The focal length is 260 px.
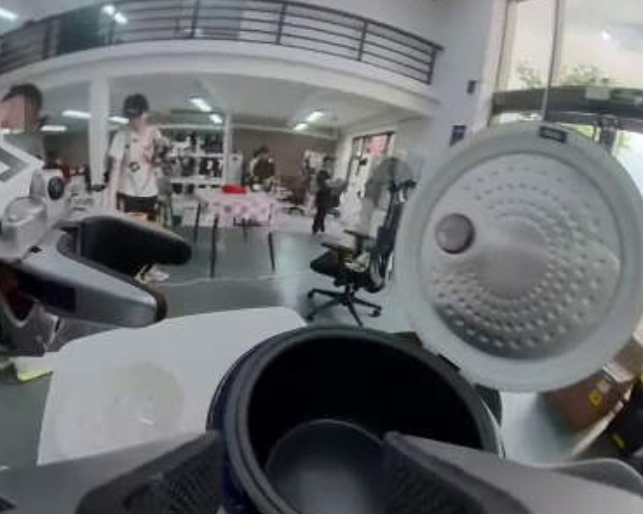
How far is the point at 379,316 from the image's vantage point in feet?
8.089

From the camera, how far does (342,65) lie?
413.3 cm

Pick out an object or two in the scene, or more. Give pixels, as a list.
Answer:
- inner pot (331, 474)

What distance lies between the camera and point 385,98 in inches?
178.56

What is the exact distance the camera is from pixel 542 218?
0.235m

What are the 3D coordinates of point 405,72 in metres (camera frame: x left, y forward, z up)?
(-1.617, 4.700, 3.608)

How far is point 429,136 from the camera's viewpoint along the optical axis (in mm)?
4923

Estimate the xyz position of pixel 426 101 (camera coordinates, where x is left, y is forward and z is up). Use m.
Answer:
(-1.964, 4.683, 2.974)

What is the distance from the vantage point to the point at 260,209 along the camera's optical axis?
2.679 m

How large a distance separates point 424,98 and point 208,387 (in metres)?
5.729

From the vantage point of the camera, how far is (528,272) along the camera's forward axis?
0.244 m

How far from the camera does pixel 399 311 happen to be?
104.96 inches

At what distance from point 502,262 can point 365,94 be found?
5.090 metres
